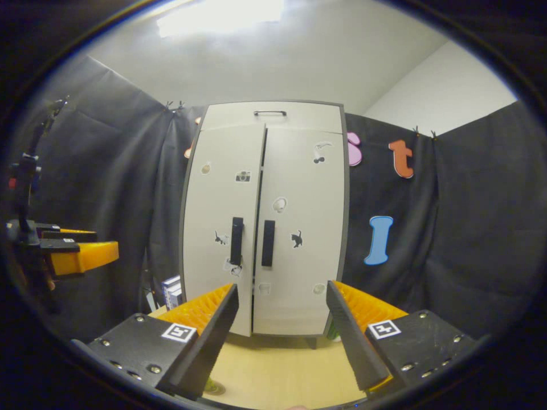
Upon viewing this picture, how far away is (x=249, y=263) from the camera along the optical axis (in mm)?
493

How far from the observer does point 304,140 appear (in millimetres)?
554

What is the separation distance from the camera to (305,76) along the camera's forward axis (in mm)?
1678

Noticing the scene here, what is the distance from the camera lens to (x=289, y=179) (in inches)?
21.25

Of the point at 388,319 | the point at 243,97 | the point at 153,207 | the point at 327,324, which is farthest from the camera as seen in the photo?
the point at 243,97

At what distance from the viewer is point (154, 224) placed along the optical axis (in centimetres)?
81.7

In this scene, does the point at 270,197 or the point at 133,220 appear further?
the point at 133,220

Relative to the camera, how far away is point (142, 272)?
74.2 centimetres

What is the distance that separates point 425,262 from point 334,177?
0.99 metres

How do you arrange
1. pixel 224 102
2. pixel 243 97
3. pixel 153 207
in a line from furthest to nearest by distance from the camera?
pixel 243 97
pixel 153 207
pixel 224 102

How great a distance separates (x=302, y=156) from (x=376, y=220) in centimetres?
64.2

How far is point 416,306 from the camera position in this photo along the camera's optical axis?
0.75m

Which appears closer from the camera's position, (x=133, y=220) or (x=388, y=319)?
(x=388, y=319)

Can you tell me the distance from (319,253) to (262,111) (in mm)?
577

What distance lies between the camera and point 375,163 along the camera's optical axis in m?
0.90

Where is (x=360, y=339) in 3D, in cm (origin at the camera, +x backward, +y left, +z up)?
(-5.8, -4.2, -7.5)

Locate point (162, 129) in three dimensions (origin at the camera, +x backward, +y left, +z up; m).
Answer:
(-0.852, 0.667, 0.513)

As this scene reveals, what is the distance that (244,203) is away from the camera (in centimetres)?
51.3

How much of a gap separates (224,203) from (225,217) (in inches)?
1.79

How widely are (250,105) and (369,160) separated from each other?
2.350ft

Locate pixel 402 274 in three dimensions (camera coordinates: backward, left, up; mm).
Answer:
(-840, -794, -486)

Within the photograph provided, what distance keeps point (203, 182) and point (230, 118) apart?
293 millimetres

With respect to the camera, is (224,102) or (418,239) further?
(418,239)
